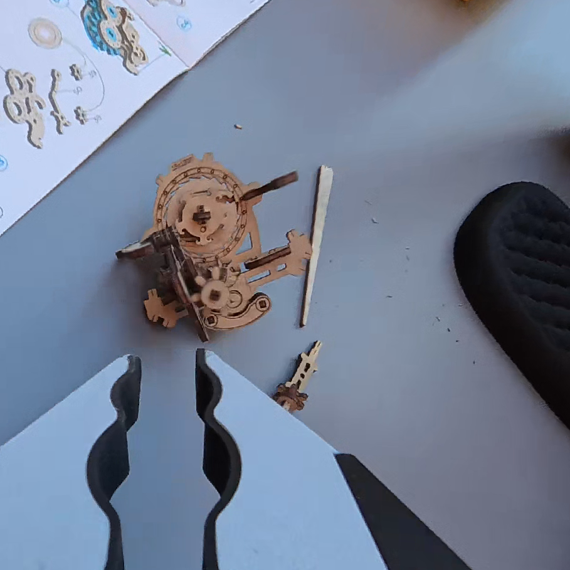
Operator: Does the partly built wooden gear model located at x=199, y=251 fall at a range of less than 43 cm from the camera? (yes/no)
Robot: yes
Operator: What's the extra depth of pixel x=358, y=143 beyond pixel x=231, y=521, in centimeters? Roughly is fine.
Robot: roughly 28 cm
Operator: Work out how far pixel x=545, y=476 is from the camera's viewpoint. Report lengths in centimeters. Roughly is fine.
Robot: roughly 33 cm
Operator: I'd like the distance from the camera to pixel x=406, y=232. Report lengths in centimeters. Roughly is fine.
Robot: roughly 35 cm
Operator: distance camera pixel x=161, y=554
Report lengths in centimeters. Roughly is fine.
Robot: roughly 18 cm
